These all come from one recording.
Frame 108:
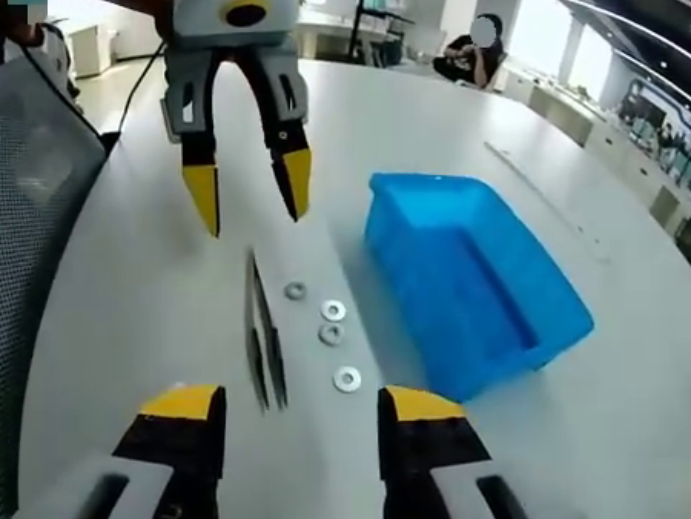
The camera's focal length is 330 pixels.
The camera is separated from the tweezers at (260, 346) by 7 in.
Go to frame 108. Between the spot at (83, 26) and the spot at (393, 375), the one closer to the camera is the spot at (393, 375).
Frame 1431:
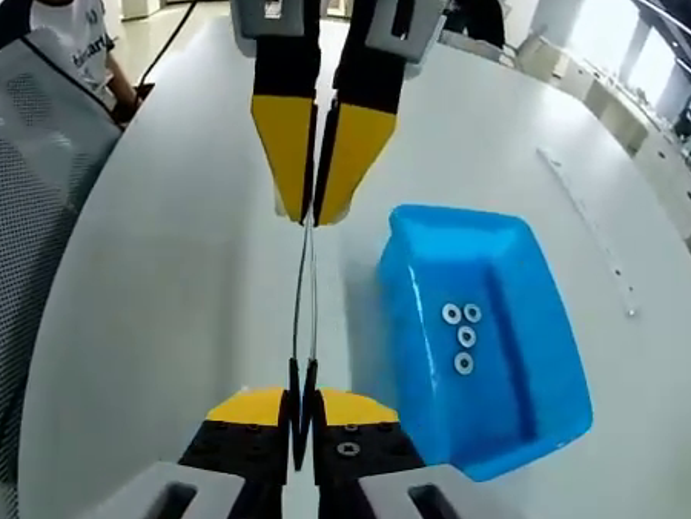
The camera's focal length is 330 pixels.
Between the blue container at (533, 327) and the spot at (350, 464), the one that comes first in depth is the spot at (350, 464).
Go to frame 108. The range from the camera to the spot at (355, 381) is 7 in.
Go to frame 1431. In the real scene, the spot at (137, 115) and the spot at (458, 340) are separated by 15 in, point to point.
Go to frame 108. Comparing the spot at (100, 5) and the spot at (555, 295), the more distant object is the spot at (100, 5).
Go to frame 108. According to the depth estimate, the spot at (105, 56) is 102 in from the camera.
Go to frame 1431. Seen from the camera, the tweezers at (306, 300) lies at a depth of 8 in.
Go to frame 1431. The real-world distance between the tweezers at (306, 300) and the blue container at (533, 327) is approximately 7 in.
